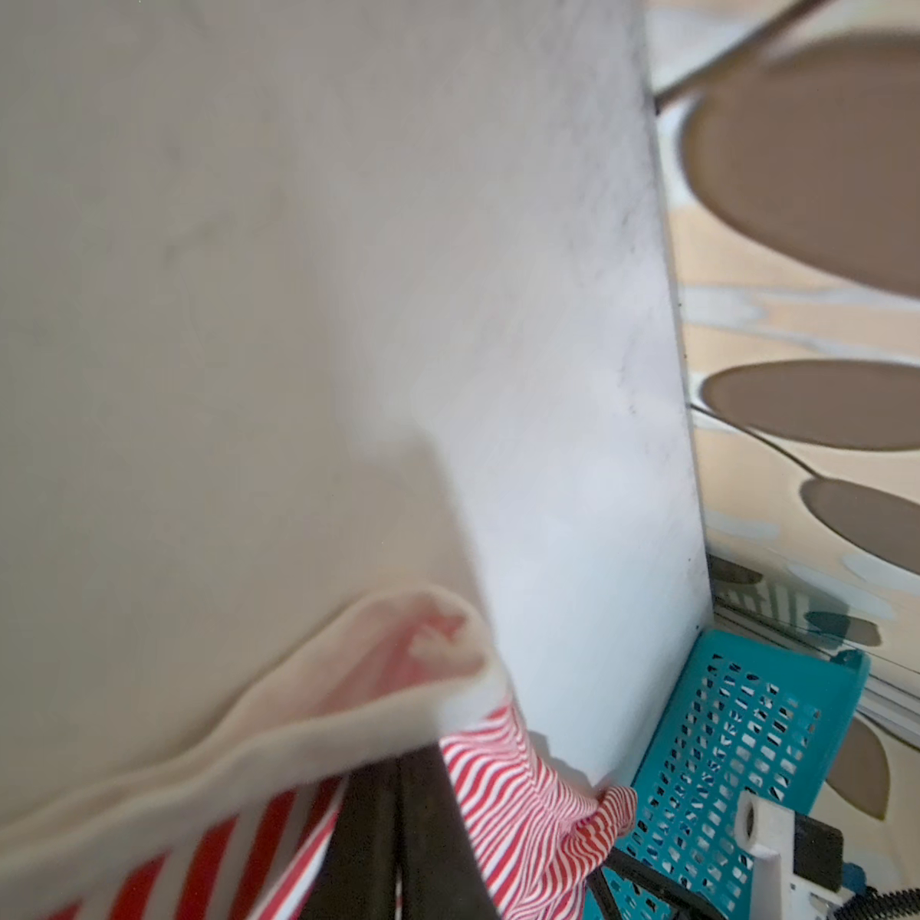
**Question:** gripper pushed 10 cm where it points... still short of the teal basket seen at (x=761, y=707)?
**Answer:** yes

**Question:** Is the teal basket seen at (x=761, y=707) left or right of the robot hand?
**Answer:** right

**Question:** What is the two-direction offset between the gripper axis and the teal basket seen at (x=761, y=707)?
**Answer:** right by 29.0 cm; down by 25.9 cm

